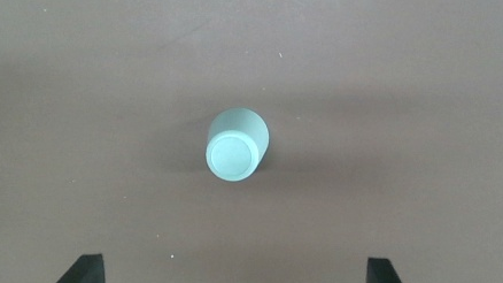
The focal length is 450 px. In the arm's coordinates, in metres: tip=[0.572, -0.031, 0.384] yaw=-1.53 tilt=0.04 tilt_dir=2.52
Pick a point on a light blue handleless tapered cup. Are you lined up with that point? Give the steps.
Light blue handleless tapered cup: pixel (239, 132)
Spot straight below the gripper: (265, 107)
Error right in the image ~ -0.025 m
Error up in the image ~ -0.014 m
Image right, in the arm's axes = (cos(yaw), sin(yaw)) = (cos(-1.53), sin(-1.53)) = (0.041, -0.999)
Image up, in the arm's axes = (-sin(yaw), cos(yaw)) = (0.999, 0.041)
Move = error right * image right + error up * image up = -0.025 * (0.041, -0.999) + (-0.014) * (0.999, 0.041) = (-0.015, 0.024) m
Target = tip + move = (0.572, -0.031) + (-0.015, 0.024) = (0.557, -0.007) m
Length of the move = sqrt((-0.015)**2 + 0.024**2) = 0.028 m
Lined up (within 0.02 m)? 0.028 >= 0.02, so no
